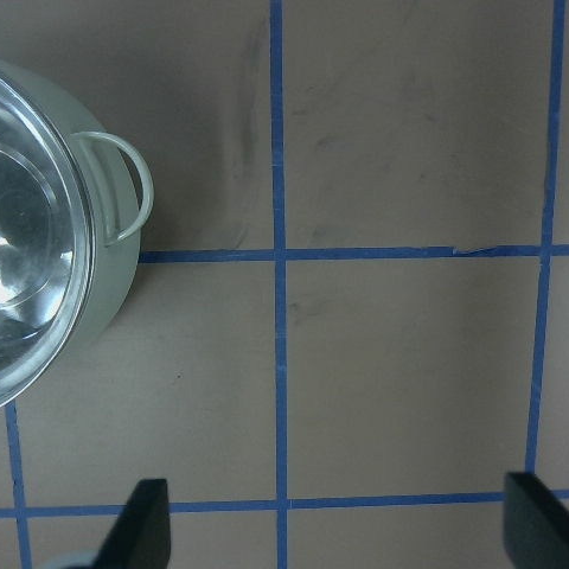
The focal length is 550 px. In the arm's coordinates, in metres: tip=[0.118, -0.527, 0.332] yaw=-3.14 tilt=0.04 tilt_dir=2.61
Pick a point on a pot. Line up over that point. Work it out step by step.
Pot: at (25, 213)
Spot straight below the gripper: (292, 307)
Offset right in the picture: about -0.208 m
Offset up in the picture: about 0.085 m
Picture right, in the arm's axes = (cos(yaw), sin(yaw)) = (cos(-3.14), sin(-3.14)) = (-1.000, -0.002)
Picture up, in the arm's axes = (-sin(yaw), cos(yaw)) = (0.002, -1.000)
Move = offset right * picture right + offset up * picture up = -0.208 * (-1.000, -0.002) + 0.085 * (0.002, -1.000) = (0.208, -0.085) m
New position = tip + move = (0.118, -0.527) + (0.208, -0.085) = (0.326, -0.612) m
Distance to move = sqrt(0.208^2 + (-0.085)^2) = 0.225 m
Lined up before the move (within 0.02 m)? 0.225 >= 0.02, so no
